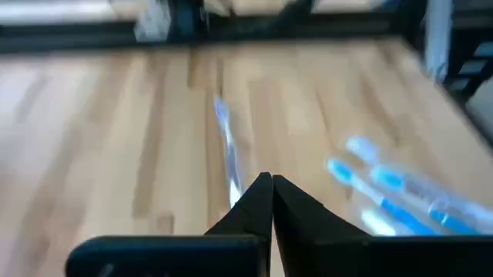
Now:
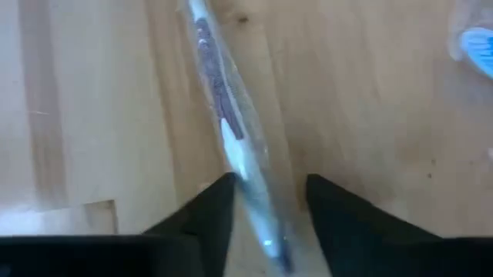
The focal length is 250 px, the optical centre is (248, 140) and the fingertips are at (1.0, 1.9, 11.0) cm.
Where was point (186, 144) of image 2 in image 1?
[215, 193]
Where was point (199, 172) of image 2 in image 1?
[218, 204]
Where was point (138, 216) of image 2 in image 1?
[186, 223]
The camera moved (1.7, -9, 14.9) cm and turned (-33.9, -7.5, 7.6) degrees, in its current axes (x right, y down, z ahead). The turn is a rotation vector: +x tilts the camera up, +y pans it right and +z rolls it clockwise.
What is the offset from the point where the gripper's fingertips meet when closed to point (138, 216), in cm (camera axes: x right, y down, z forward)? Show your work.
Same point in image 1: (186, 223)
Lens distortion: small
Corrected for the turn = (186, 223) rotated by (33.9, 7.5, -7.6) degrees = (223, 76)
Parallax in y = 76 - 216 = -140 px
Pixels from centre = 76 - 140 = -64 px
Depth = (focal length * move down - pixels from centre * move ahead) / parallax = (250 * (-9) - (-64) * 14.9) / (-140) = (-2250 - (-953.6)) / (-140) = -1296.4 / (-140) = 9.3 cm
Right of the camera = (x - centre x) * depth / focal length = (138 - 248) * 9.3 / 250 = -4.1 cm
Down from the camera = (y - centre y) * depth / focal length = (216 - 140) * 9.3 / 250 = 2.8 cm
Offset = (right, down, depth) - fingertips = (-4.1, 2.8, 9.3) - (1.0, 1.9, 11.0) = (-5.1, 0.9, -1.7) cm
Between the fingers? no
